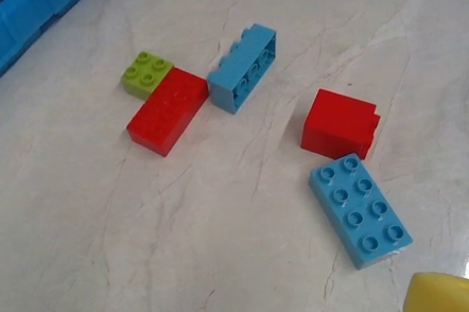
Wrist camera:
how long is the thing, the flat light blue eight-stud brick seen at (359, 210)
Report lengths in cm. Just the number.
6.4
How much is the width of the flat light blue eight-stud brick seen at (359, 210) in cm? Just the number.
3.5
the depth at the red brick seen at (167, 110) in cm? Just the number.
30.4
Can you estimate how far the flat light blue eight-stud brick seen at (359, 210) is from the chunkier red block seen at (340, 123) in cm? Just the number.
5.6
Say the depth of the flat light blue eight-stud brick seen at (359, 210). Report lengths in cm. Just the number.
24.5
